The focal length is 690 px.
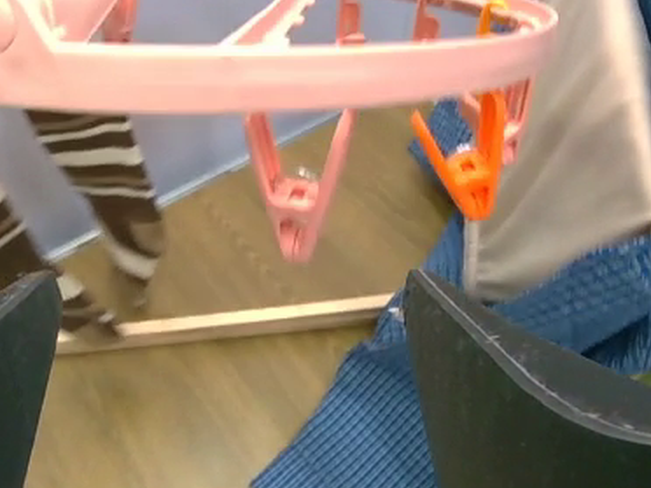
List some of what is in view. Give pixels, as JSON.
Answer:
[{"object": "hanger", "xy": [217, 70]}]

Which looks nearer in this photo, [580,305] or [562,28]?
[580,305]

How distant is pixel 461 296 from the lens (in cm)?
12.7

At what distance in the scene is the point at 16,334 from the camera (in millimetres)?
118

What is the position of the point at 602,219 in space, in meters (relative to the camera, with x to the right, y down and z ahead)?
(0.147, -0.014, 0.382)

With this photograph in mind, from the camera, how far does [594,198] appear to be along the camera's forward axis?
39.4cm

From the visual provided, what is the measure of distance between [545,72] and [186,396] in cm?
40.9

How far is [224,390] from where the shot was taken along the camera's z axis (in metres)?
0.64

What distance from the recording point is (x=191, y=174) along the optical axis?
83.4 centimetres

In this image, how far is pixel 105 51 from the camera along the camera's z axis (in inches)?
6.46

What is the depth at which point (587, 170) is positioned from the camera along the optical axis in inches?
15.98

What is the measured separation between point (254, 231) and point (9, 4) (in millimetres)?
601

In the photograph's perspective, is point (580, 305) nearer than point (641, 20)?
Yes

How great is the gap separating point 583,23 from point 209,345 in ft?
1.41

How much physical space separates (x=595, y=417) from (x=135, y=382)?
0.61 meters

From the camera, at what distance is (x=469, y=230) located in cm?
60.2

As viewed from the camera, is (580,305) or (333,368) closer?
(580,305)

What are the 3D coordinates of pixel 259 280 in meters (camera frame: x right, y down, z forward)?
(-0.069, 0.037, 0.715)
